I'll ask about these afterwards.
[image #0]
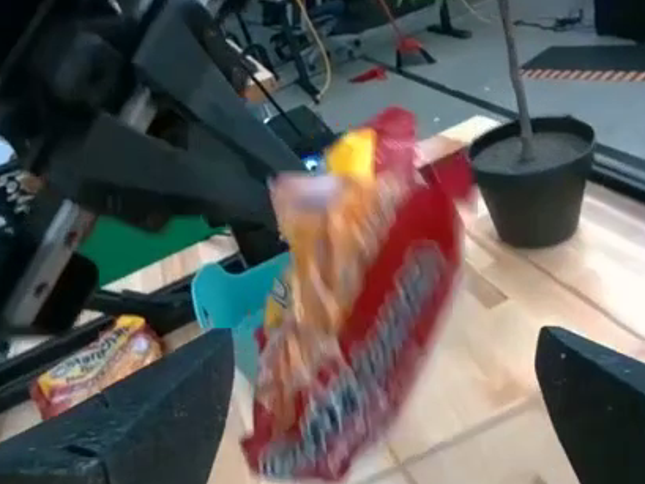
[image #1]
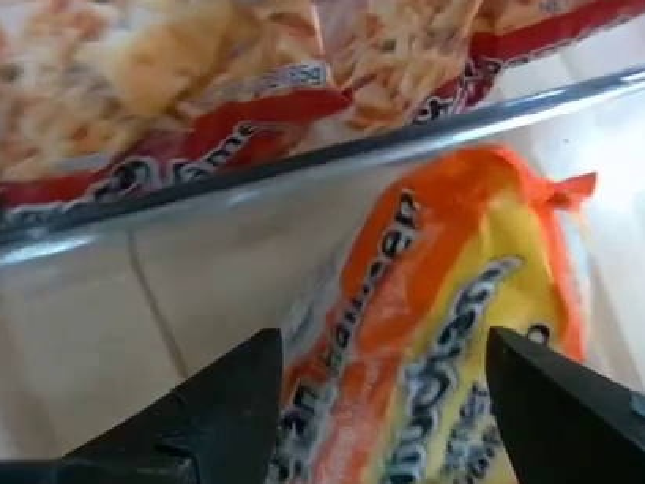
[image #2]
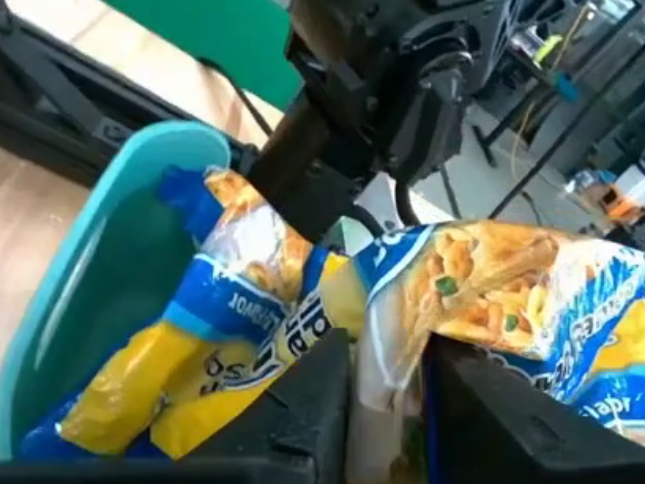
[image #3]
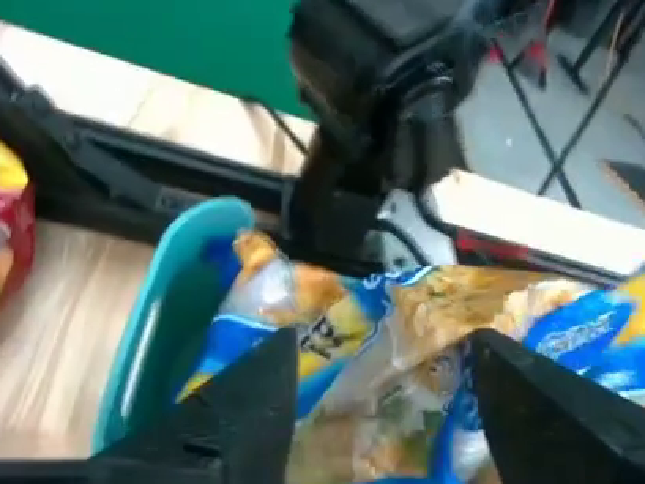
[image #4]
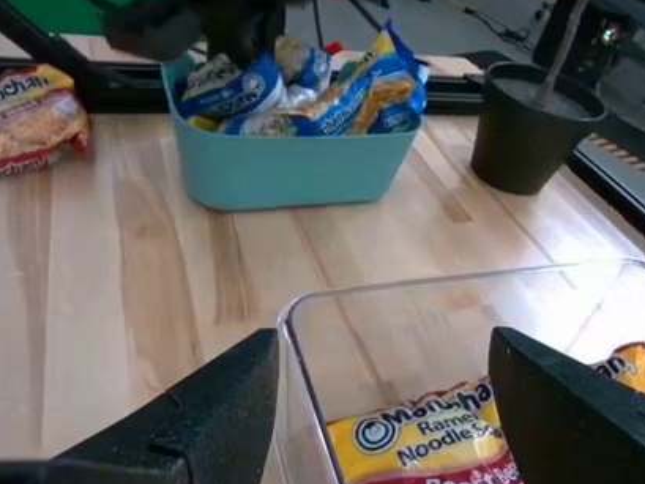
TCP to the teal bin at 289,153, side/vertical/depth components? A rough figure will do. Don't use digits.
left: six centimetres, up: zero centimetres, forward: twenty-nine centimetres
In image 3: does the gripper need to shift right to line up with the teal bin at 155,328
no
